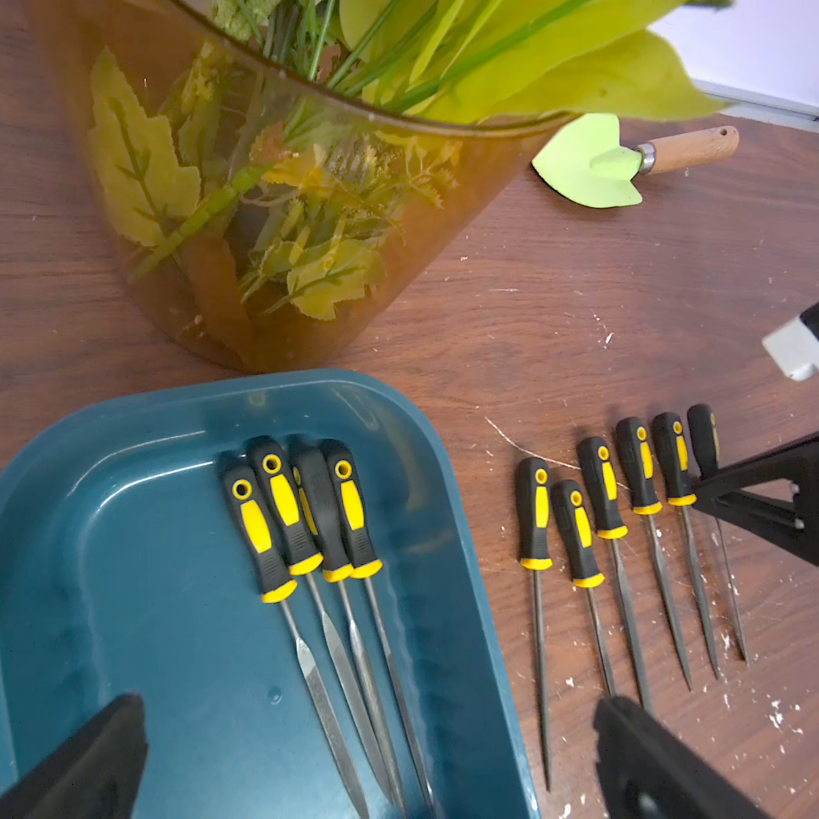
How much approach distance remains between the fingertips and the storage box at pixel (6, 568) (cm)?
5.1 centimeters

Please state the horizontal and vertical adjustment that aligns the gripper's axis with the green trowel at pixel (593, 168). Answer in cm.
18.1 centimeters to the right / 10.4 centimeters up

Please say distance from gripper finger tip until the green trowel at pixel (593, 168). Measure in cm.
40.8 centimeters

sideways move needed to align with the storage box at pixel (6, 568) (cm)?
11.3 centimeters to the left

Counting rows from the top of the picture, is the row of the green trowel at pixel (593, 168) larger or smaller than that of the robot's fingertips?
smaller

